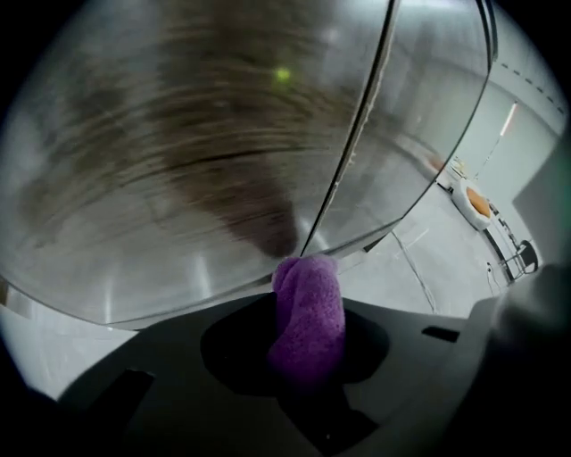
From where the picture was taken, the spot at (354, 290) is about 424 mm away.
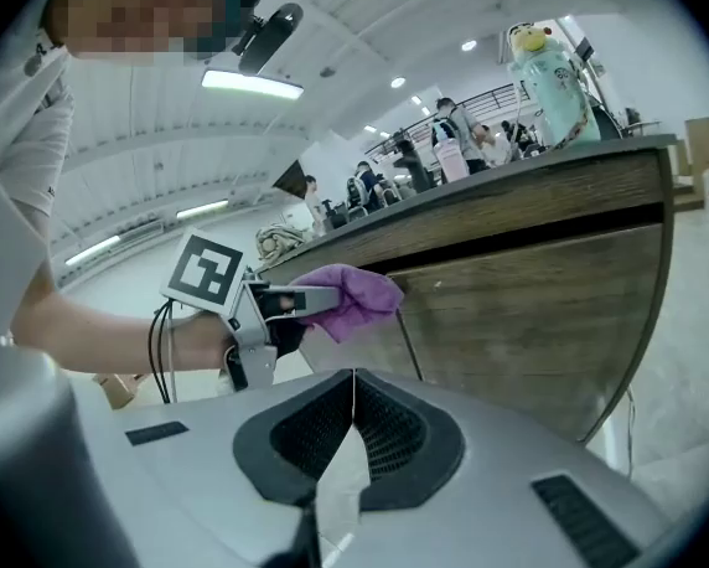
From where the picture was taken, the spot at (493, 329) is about 217 mm away.
